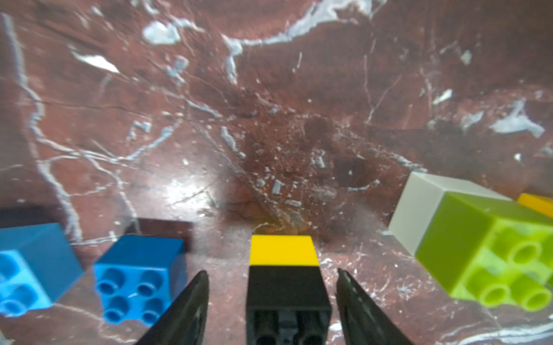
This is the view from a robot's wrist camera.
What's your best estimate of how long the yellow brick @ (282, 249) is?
1.2 inches
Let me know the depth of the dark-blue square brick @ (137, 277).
3.4 inches
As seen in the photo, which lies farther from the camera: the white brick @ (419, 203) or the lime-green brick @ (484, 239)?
the white brick
